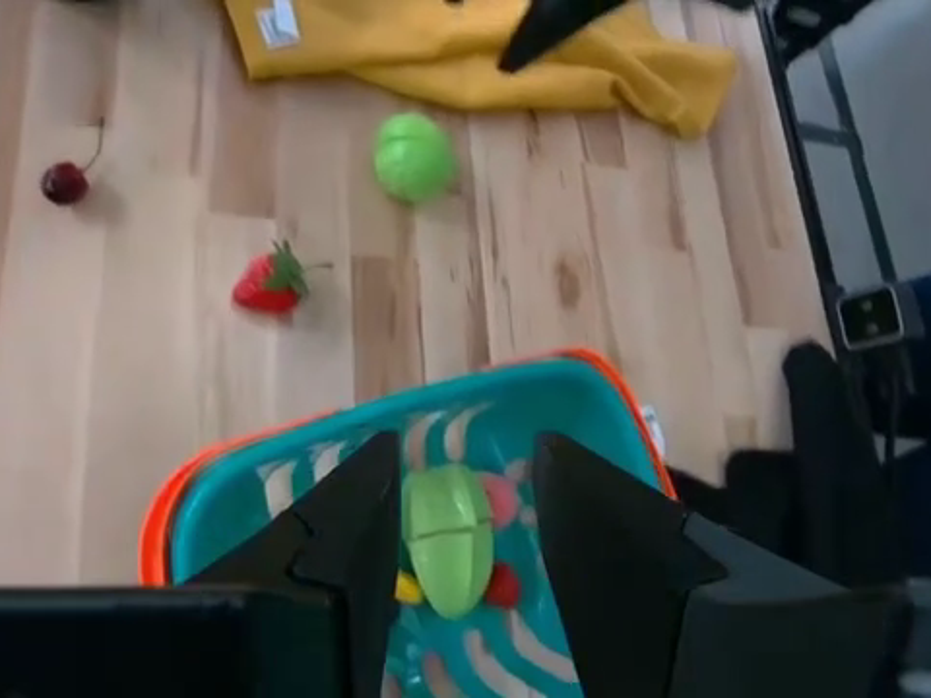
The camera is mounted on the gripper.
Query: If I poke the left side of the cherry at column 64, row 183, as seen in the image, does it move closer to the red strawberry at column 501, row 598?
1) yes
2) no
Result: 1)
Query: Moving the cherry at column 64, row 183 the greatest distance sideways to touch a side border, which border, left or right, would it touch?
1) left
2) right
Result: 2)
